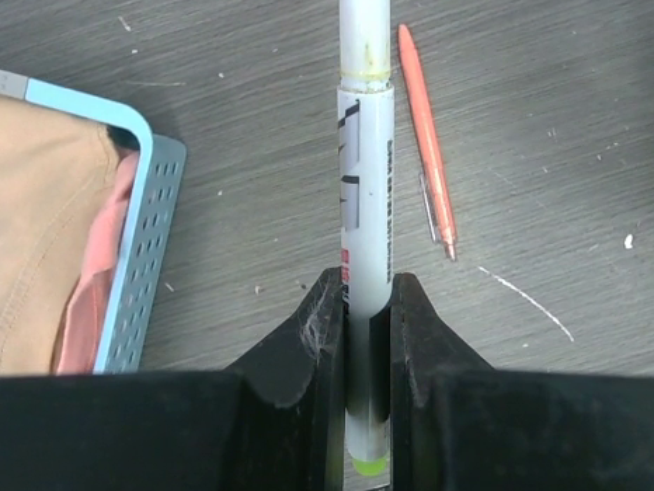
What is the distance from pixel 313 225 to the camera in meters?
0.35

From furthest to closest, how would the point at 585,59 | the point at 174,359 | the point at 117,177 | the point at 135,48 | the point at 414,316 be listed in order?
1. the point at 174,359
2. the point at 135,48
3. the point at 585,59
4. the point at 117,177
5. the point at 414,316

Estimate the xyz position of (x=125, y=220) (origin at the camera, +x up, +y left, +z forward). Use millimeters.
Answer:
(12, 97, 273)

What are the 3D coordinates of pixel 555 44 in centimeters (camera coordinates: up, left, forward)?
(12.3, -13.9, 32.0)

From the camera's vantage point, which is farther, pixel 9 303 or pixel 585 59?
pixel 585 59

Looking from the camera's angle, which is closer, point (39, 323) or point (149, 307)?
point (39, 323)

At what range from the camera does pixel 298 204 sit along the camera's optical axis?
348 mm

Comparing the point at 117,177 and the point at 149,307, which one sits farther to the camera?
the point at 149,307

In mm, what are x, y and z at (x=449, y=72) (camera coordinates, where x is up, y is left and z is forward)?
(106, -75, 328)

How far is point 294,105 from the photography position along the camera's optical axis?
339 mm

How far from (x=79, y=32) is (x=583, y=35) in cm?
31.1

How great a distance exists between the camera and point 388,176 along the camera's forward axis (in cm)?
9.9

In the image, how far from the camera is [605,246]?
33.5cm

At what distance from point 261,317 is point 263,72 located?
0.508 feet

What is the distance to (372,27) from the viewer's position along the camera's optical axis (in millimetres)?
85

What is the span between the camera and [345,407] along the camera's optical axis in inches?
4.67

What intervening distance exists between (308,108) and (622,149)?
19.7 centimetres

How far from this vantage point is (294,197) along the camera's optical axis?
0.35m

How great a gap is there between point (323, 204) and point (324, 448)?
0.27 meters

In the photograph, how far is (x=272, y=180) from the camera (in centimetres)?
34.7

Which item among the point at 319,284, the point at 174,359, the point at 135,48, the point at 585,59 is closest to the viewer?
the point at 319,284

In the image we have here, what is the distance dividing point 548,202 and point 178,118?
0.24 m

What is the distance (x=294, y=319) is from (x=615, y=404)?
0.08m
